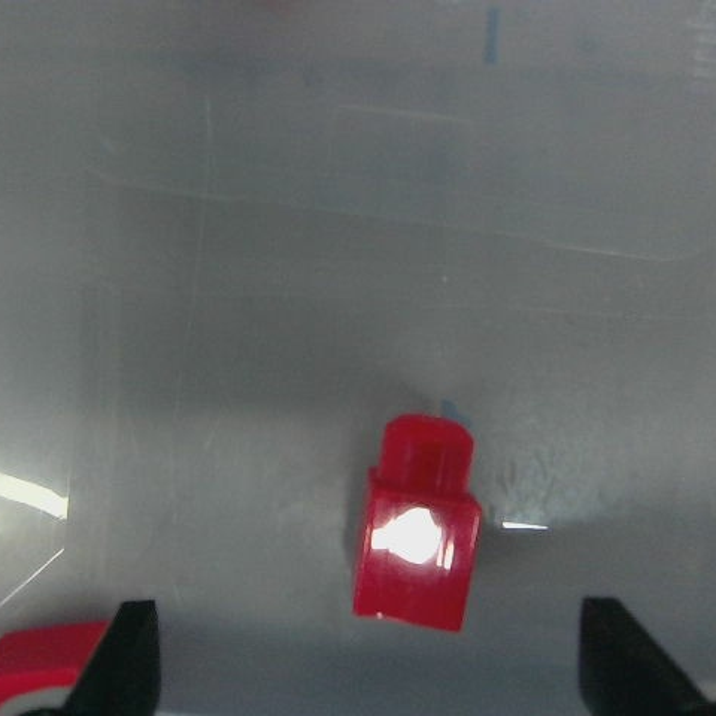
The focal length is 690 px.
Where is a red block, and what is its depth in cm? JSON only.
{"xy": [422, 515], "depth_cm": 19.4}
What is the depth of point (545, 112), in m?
0.214
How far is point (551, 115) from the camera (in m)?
0.214
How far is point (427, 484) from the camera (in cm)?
19.7
